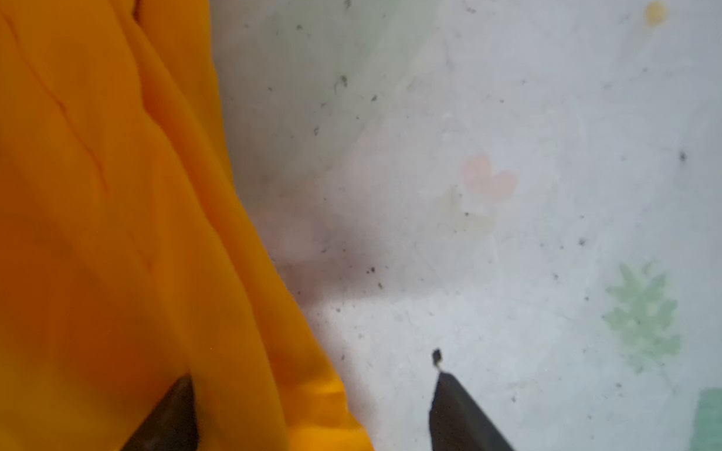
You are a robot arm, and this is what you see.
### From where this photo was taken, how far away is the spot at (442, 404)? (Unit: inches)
3.8 inches.

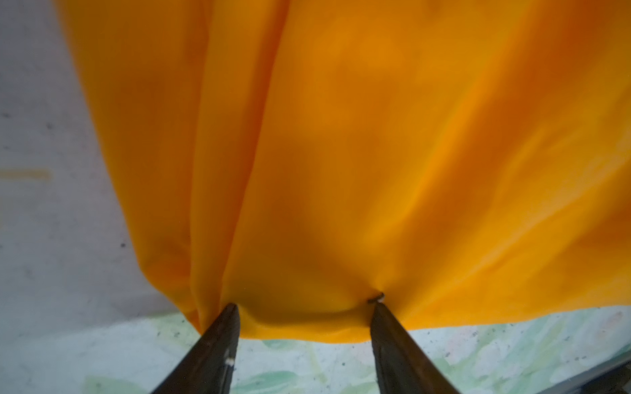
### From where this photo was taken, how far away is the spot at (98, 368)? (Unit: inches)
3.7 inches.

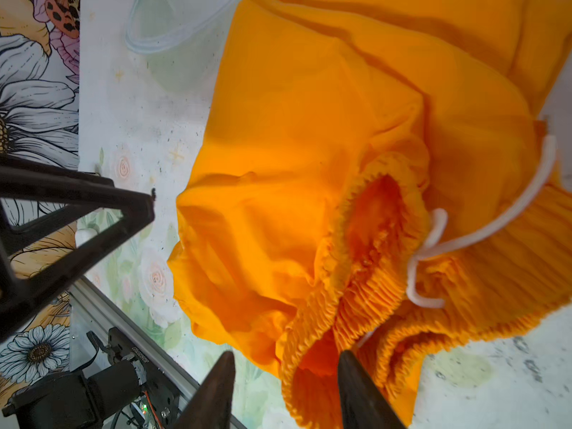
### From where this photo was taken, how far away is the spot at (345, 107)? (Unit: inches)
6.1 inches.

